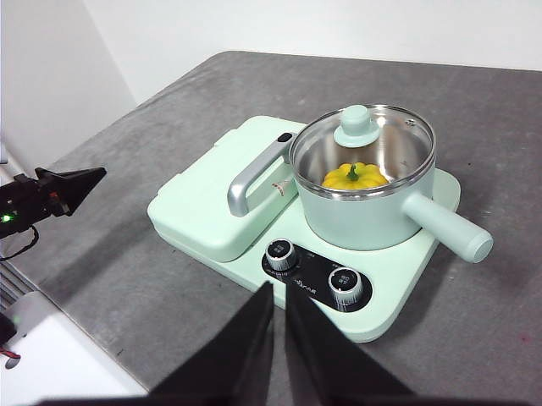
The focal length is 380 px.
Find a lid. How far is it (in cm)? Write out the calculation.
Pixel: (401, 147)
Endpoints: (291, 163), (434, 140)
Span in pixels = sqrt((434 - 291)**2 + (163 - 140)**2) = 145 px
Actual span ~ 15.3 cm
Depth = focal length * actual span / span in pixels = 380 * 15.3 / 145 = 40.1 cm
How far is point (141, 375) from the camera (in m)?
0.443
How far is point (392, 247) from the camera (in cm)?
42.1
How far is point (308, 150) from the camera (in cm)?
45.5
